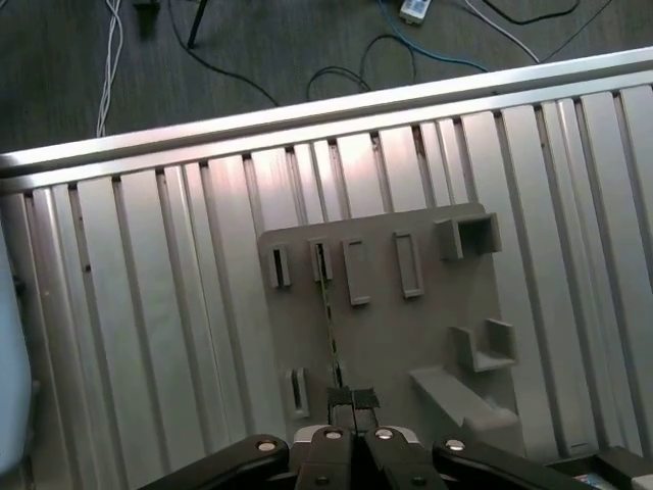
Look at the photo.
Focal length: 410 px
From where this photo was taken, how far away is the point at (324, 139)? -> About 37.3 centimeters
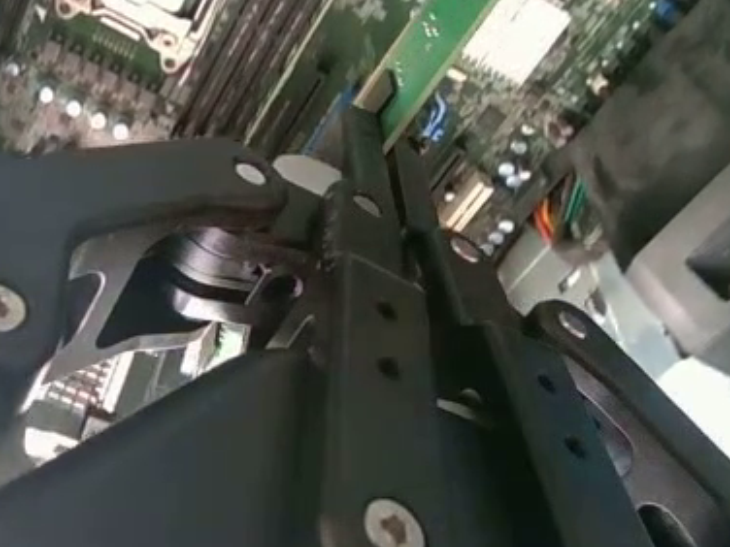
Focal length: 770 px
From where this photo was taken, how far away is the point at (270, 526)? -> About 7.2 centimeters
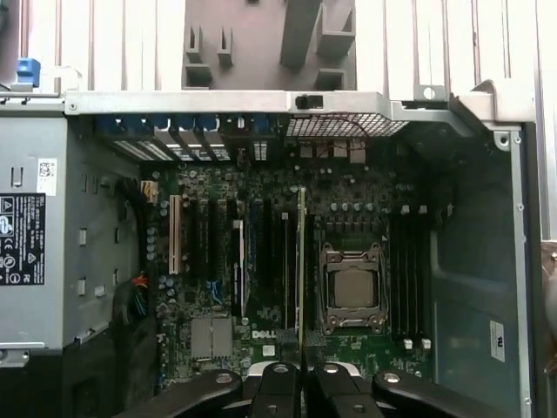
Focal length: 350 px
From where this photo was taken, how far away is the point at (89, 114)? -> About 24.2 centimeters
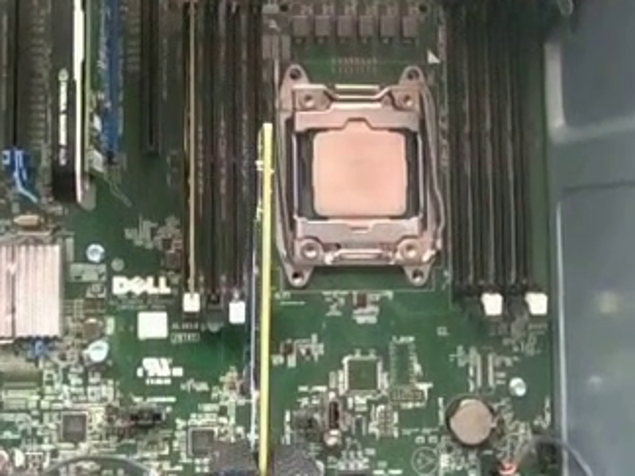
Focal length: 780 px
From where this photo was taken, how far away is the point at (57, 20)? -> About 28.5 centimeters
